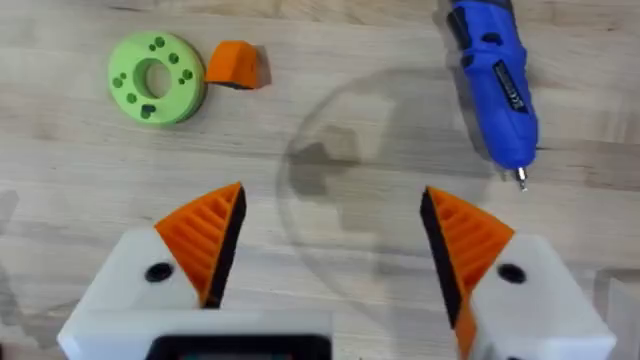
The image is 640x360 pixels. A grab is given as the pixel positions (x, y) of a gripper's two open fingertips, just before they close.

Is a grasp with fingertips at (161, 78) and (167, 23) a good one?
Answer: Yes

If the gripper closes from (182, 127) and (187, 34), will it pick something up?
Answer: Yes

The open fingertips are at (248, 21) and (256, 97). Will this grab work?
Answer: No

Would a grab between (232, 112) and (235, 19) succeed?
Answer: Yes

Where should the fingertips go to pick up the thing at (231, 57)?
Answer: [[219, 105], [239, 25]]

